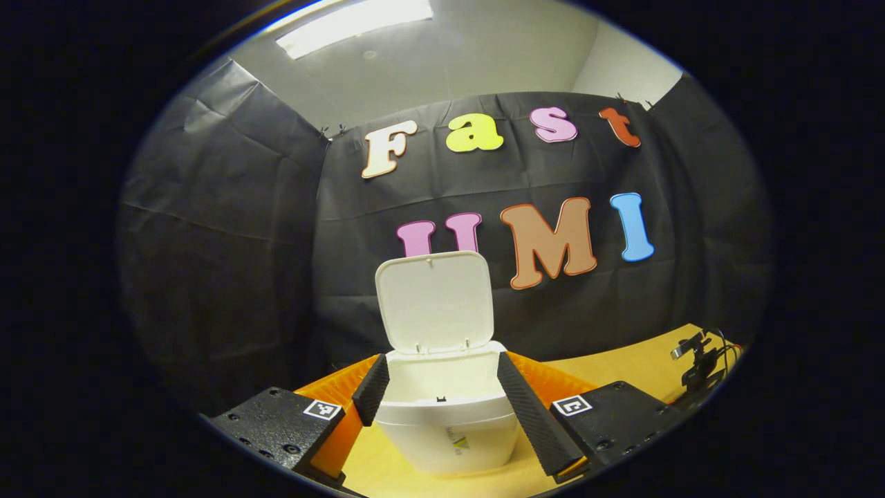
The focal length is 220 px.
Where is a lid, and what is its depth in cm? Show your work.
Location: (434, 286)
Edge pixels: (380, 310), (492, 296)
Apparent span = sqrt((492 - 380)**2 + (310 - 296)**2) = 113 px
Real span ~ 18.4 cm
Distance from the camera = focal length * real span / apparent span = 220 * 18.4 / 113 = 35.8 cm
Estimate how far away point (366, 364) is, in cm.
12.9
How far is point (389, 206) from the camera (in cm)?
77.4
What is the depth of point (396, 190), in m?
0.774
